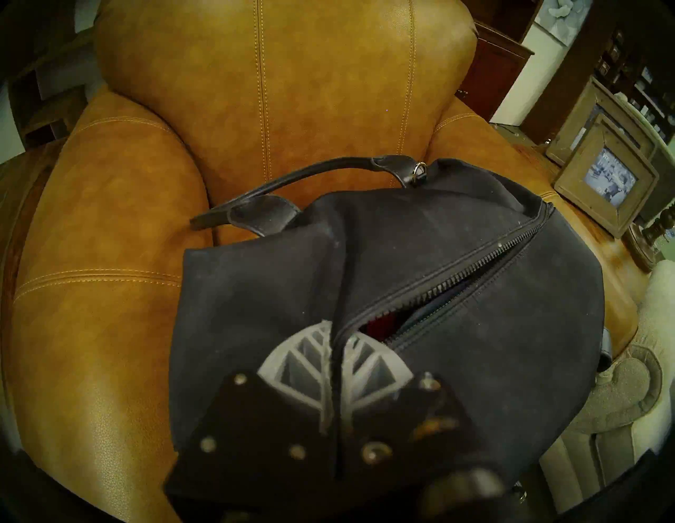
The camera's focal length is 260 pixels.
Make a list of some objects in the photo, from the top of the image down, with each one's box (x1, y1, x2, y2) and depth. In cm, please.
- brown leather armchair: [2, 0, 637, 522], 36.4 cm
- brown wooden cabinet: [456, 21, 533, 120], 123.9 cm

